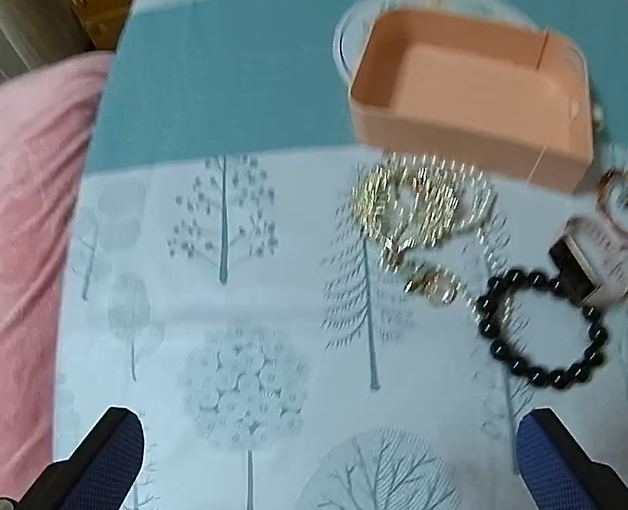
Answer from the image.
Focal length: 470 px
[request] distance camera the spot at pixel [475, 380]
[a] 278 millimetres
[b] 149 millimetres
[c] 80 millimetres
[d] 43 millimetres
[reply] a
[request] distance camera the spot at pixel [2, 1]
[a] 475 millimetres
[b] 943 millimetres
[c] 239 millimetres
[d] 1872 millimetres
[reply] b
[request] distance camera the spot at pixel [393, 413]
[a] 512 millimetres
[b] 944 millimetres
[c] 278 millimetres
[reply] c
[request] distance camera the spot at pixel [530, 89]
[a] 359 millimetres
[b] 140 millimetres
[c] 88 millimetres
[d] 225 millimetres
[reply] a
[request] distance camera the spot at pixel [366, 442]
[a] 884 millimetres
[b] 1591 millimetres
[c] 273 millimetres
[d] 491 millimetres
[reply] c
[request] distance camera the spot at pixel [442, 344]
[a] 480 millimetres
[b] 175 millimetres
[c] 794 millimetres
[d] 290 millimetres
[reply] d
